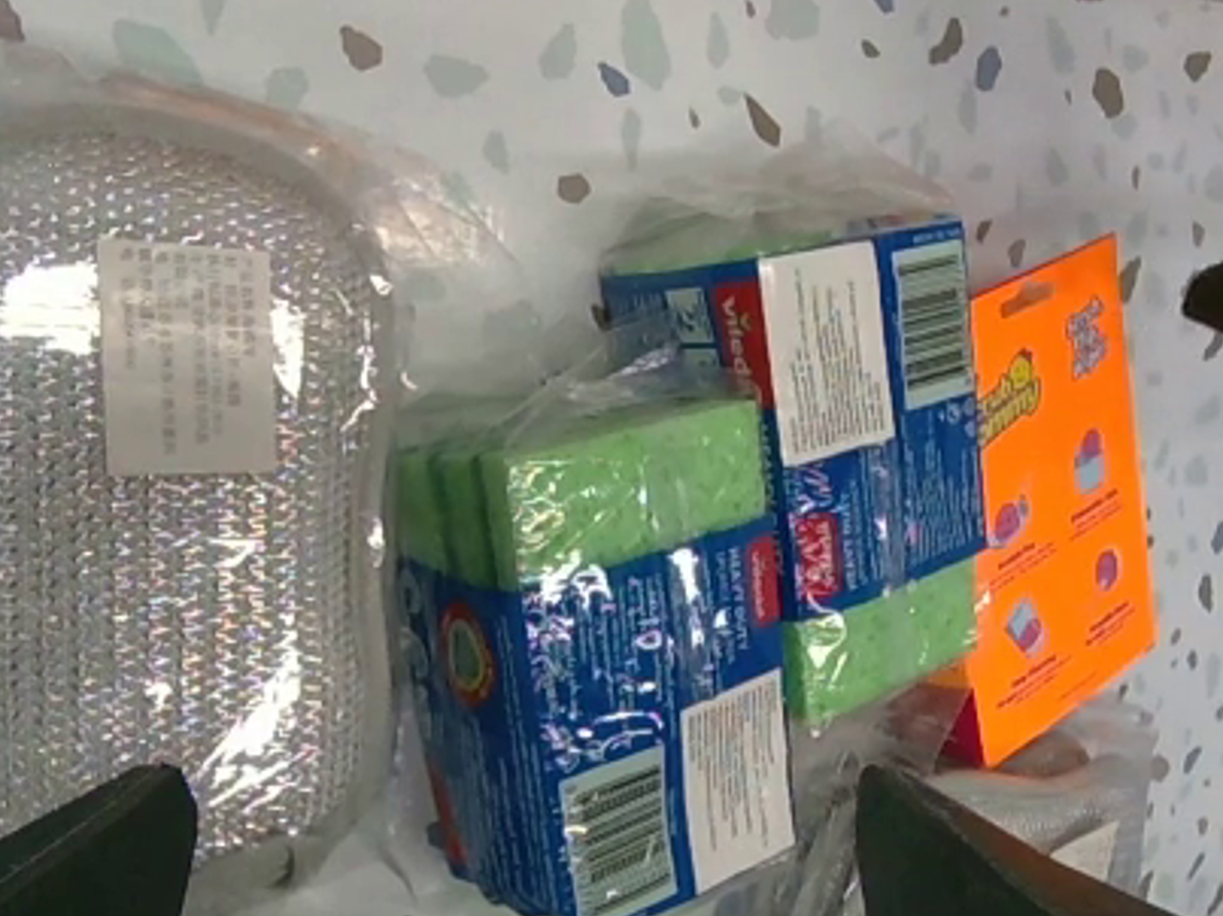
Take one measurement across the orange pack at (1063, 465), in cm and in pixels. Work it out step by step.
Physical size: about 15.8 cm
Opposite edges: (1046, 730), (1078, 252)
Apparent size = sqrt((1078 - 1046)^2 + (730 - 252)^2) = 479 px
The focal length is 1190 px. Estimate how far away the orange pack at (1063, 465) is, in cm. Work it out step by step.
Distance = focal length * physical size / apparent size = 1190 * 15.8 / 479 = 39.3 cm
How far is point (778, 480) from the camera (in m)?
0.287
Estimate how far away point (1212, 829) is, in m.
0.569
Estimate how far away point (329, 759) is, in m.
0.236
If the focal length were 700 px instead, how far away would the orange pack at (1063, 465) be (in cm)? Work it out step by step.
Distance = focal length * physical size / apparent size = 700 * 15.8 / 479 = 23.1 cm
